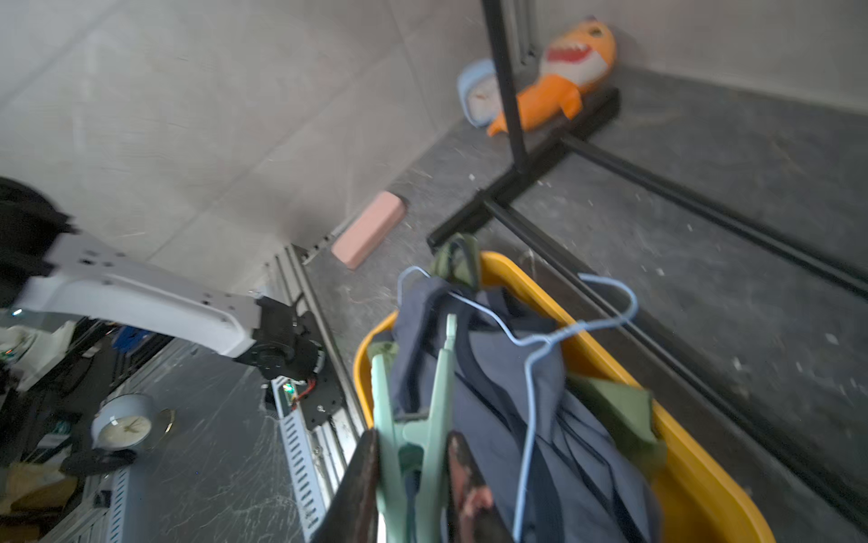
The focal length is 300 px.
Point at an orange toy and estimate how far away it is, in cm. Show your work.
Position in the image: (580, 55)
Endpoints: (542, 60), (585, 93)
Size in the image = sqrt((585 - 542)^2 + (93 - 60)^2) = 54 px
Actual size ≈ 9.3 cm
Depth = focal length * actual size / size in the image = 300 * 9.3 / 54 = 51.7 cm
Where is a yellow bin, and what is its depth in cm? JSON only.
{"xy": [709, 512], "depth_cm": 24.0}
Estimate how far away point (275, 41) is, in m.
0.514
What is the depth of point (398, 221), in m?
0.608
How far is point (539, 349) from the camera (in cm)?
26.4
